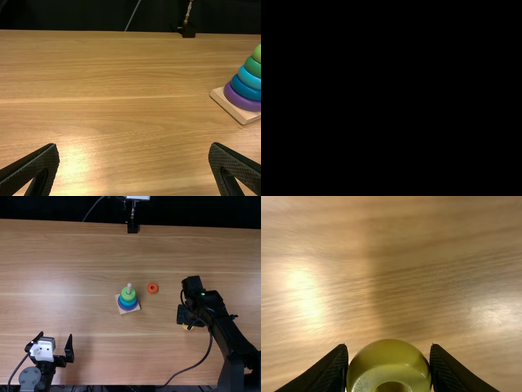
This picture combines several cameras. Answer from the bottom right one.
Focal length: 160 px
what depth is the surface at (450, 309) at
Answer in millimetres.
roughly 138mm
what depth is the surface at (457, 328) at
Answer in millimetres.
roughly 146mm
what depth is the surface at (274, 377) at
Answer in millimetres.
roughly 143mm
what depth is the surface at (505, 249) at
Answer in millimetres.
roughly 123mm
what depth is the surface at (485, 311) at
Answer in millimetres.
roughly 142mm
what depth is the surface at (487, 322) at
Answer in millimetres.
roughly 147mm
